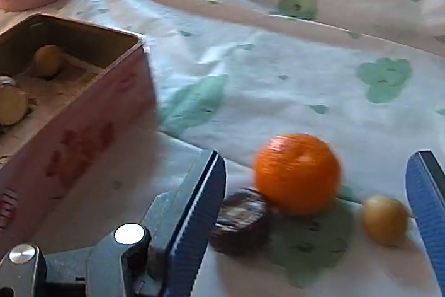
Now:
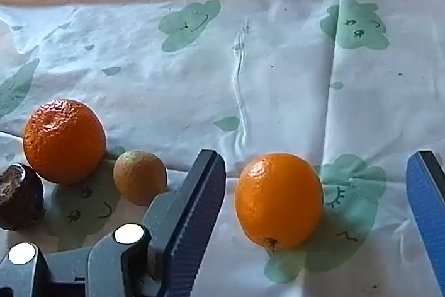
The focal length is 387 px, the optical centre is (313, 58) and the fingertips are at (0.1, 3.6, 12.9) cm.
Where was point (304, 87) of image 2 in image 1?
out of view
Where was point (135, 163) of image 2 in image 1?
[389, 209]
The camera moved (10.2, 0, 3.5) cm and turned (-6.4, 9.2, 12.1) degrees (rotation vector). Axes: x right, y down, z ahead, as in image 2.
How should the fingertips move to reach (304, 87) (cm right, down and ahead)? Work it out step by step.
Match in image 1: out of view, so can't triangulate
Depth by eye ≈ 21.8 cm
Right of the camera = (x - centre x) × depth / focal length = (304 - 313) × 21.8 / 387 = -0.5 cm
Down from the camera = (y - centre y) × depth / focal length = (87 - 58) × 21.8 / 387 = 1.6 cm
Offset = (right, down, depth) - fingertips = (-0.5, 1.6, 21.8) - (0.1, 3.6, 12.9) = (-0.6, -2.0, 8.9) cm
Between the fingers? no
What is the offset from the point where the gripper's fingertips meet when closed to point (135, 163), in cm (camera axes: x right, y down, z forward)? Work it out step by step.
Match in image 1: (389, 209)
Lens distortion: too large to triangulate
Depth by eye ≈ 15.6 cm
Right of the camera ≈ -8.0 cm
Down from the camera ≈ 4.7 cm
Offset = (right, down, depth) - fingertips = (-8.0, 4.7, 15.6) - (0.1, 3.6, 12.9) = (-8.1, 1.1, 2.7) cm
Between the fingers? no
